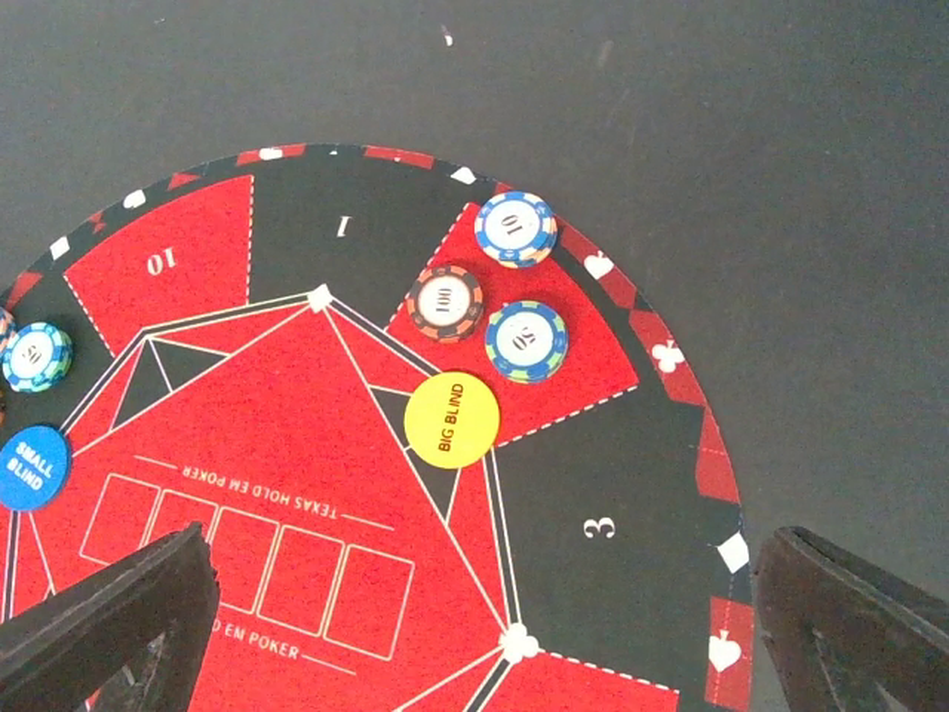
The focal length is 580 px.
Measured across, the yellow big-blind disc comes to 5 centimetres.
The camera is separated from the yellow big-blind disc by 29 centimetres.
